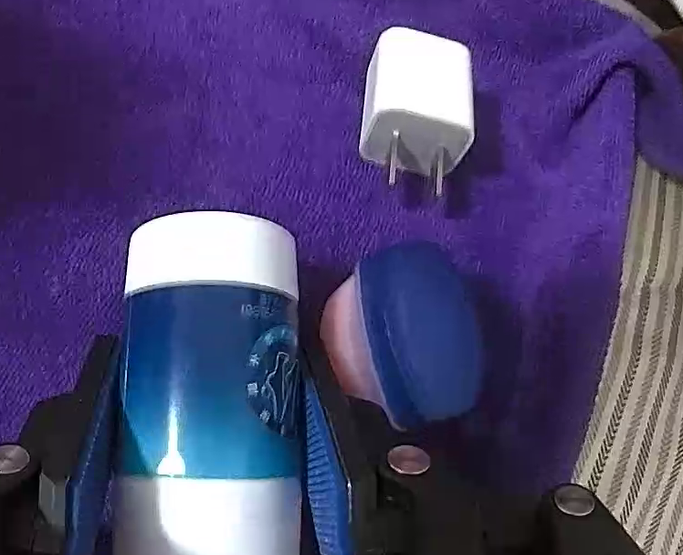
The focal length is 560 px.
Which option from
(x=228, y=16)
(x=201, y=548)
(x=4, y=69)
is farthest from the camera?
(x=228, y=16)

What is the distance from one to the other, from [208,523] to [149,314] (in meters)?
0.039

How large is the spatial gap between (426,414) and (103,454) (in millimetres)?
57

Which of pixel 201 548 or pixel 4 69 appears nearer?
pixel 201 548

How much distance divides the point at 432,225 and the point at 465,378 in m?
0.055

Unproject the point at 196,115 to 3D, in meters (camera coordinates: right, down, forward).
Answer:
(-0.039, -0.044, 0.146)

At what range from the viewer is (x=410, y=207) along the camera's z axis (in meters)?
0.151

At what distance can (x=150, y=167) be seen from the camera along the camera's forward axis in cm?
13.8

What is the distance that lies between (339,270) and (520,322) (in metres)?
0.051

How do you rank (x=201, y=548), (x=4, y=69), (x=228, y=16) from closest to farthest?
1. (x=201, y=548)
2. (x=4, y=69)
3. (x=228, y=16)

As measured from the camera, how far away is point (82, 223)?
0.130 m

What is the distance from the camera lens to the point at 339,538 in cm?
7.5

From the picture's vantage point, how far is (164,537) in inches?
3.27

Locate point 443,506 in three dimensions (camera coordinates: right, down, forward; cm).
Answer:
(1.5, 3.2, 7.3)

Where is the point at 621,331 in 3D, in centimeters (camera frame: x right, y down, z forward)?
(8.8, 1.8, 16.0)

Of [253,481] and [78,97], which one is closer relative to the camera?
[253,481]

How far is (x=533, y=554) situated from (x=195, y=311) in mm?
69

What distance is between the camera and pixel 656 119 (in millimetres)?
162

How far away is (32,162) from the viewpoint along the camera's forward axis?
5.18 inches

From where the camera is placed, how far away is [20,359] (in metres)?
0.116

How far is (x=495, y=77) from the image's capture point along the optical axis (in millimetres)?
168

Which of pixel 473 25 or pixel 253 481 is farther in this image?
pixel 473 25
